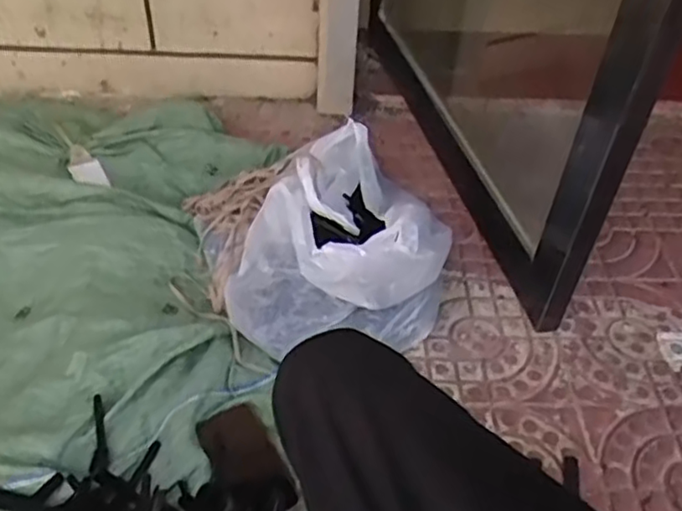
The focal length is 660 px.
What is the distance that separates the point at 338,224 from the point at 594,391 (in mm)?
467

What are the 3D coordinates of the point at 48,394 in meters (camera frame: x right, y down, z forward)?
(-0.404, 0.191, 0.912)

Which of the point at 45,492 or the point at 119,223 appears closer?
the point at 45,492

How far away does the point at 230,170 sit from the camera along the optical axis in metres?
1.250

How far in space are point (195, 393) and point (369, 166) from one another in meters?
0.471

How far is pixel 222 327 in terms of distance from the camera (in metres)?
0.981

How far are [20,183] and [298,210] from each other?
51.7 cm

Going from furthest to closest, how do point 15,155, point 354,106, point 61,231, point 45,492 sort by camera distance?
point 354,106 > point 15,155 > point 61,231 > point 45,492

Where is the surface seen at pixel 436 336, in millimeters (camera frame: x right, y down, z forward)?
(152, 130, 1059)

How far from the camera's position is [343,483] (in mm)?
447

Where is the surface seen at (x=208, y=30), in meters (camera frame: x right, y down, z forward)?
(-0.272, -0.461, 1.355)

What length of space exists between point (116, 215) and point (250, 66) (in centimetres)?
48.8

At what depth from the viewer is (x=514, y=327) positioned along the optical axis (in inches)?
42.66

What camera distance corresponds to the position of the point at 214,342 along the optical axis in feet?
3.192

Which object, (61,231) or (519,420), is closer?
(519,420)

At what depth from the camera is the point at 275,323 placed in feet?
3.069

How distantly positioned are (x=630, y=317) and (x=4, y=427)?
97.8cm

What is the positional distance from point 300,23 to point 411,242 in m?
0.650

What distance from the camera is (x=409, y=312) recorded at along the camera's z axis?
0.999 meters

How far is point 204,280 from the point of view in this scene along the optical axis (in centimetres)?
108.3

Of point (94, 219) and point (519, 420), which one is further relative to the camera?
point (94, 219)

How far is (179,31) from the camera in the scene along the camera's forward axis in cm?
135.0

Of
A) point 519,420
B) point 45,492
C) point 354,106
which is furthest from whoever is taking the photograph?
point 354,106
